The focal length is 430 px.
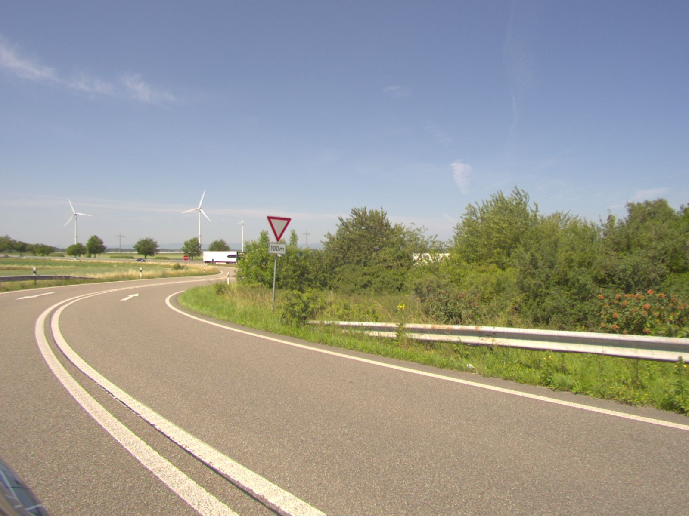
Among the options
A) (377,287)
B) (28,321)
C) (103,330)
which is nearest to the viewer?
(103,330)

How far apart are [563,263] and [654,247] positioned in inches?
119

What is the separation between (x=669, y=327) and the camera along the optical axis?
8290 millimetres

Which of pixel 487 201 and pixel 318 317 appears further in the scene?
pixel 487 201

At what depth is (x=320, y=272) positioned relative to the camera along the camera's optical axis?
40318mm

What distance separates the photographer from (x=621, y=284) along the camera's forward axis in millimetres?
15123

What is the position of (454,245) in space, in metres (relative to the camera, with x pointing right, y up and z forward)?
(9.53, 1.04, 37.46)

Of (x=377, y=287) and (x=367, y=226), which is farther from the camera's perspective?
(x=367, y=226)

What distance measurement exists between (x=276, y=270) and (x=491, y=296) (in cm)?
1771

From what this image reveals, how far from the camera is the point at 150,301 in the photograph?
20.7 m

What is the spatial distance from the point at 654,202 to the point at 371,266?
44.0 meters

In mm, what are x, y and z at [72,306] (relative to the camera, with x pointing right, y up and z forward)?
(-10798, -1875, 16941)

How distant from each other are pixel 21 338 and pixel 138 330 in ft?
7.81

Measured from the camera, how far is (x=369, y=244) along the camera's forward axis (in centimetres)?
4118

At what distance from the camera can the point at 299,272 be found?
113ft

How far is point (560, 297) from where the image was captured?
15718 mm

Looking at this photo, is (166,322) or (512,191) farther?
(512,191)

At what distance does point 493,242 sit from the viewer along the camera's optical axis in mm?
34181

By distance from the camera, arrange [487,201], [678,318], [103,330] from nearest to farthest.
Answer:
[678,318] < [103,330] < [487,201]

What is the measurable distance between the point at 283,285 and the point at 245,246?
4.98m

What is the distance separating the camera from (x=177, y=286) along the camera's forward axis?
118 feet

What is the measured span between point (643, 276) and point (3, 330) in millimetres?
18509

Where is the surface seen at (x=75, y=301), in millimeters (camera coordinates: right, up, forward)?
(-12005, -1885, 19010)
